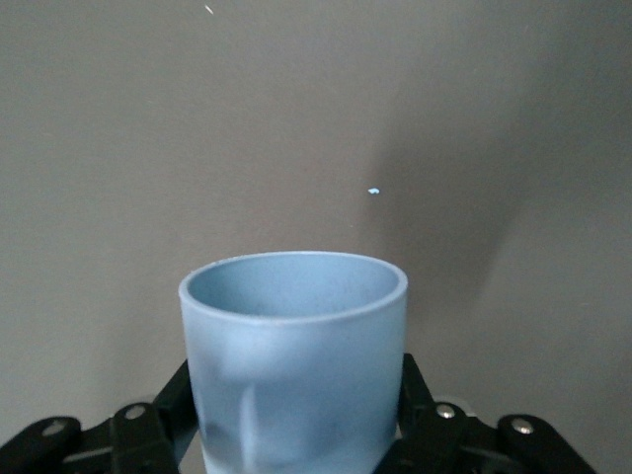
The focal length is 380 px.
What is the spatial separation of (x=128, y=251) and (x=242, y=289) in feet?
0.58

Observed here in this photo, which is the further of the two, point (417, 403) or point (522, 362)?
point (522, 362)

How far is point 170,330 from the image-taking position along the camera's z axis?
0.989 ft

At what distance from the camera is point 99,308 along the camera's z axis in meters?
0.30

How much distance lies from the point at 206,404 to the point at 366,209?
179 millimetres

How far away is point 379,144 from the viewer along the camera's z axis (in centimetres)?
25.4

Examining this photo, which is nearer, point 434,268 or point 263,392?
point 263,392

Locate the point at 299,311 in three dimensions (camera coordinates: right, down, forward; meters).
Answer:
(-0.008, 0.031, 0.162)

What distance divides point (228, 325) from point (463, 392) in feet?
0.81

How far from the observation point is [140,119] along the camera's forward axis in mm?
266

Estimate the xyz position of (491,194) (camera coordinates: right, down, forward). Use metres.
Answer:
(0.115, -0.030, 0.253)

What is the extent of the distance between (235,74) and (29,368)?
301 millimetres

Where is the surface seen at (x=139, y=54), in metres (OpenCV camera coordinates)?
(-0.121, -0.124, 0.256)

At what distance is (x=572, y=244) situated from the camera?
25.5 cm

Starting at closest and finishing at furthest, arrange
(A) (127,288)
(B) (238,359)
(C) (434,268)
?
(B) (238,359)
(C) (434,268)
(A) (127,288)

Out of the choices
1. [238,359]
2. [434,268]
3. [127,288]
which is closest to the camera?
[238,359]

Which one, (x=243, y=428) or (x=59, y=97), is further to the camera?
(x=59, y=97)

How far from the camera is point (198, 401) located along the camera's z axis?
0.391 feet

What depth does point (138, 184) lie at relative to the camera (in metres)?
0.28

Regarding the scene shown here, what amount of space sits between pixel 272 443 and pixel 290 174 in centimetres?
18.8

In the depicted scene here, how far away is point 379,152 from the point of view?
255 mm

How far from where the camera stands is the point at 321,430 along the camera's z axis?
0.10m

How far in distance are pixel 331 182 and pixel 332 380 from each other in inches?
7.01
